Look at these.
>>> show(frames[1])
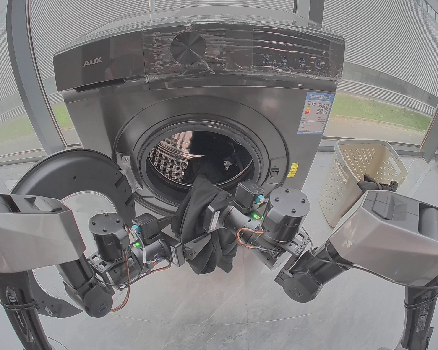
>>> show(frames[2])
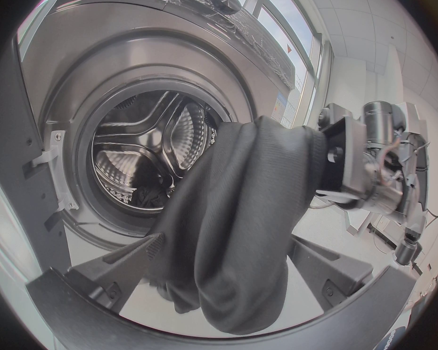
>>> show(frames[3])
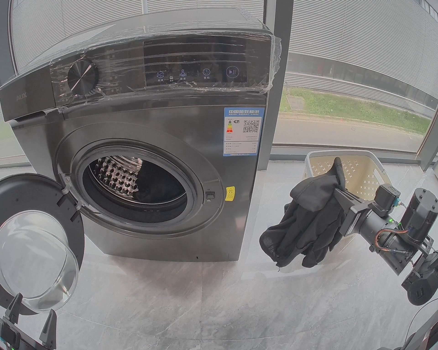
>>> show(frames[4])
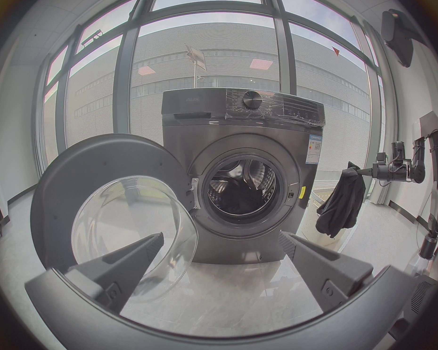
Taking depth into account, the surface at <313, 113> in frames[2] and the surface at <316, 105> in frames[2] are 15.0 cm apart.
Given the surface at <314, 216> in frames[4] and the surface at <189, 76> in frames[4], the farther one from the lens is the surface at <189, 76> in frames[4].
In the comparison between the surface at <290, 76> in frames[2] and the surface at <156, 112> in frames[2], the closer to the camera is the surface at <290, 76> in frames[2].
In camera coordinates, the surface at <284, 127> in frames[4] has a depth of 36.2 cm.
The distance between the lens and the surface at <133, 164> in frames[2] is 42.0 cm.
